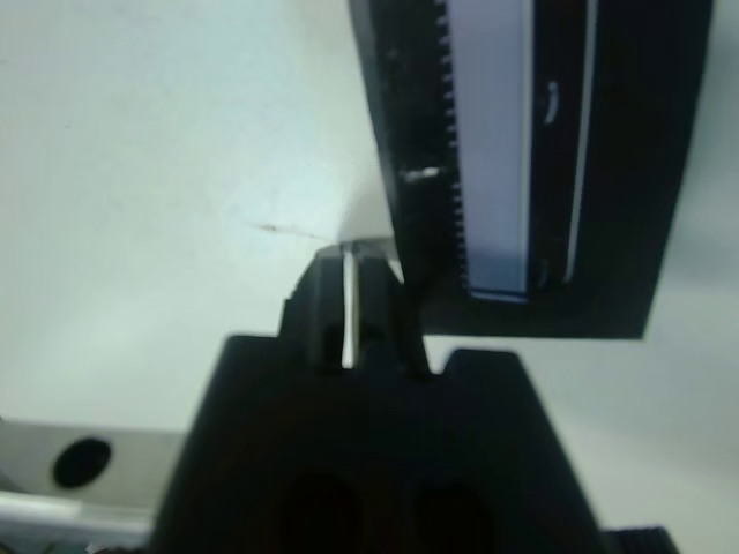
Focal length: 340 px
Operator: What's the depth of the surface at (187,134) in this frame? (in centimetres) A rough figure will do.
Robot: 11 cm
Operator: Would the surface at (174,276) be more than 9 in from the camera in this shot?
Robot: No
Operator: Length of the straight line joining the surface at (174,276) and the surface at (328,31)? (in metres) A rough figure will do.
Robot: 0.12 m
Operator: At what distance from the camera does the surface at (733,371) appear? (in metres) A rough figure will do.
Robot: 0.12 m
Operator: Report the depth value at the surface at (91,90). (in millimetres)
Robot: 107 mm
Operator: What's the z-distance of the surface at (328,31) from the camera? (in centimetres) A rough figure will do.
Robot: 8 cm
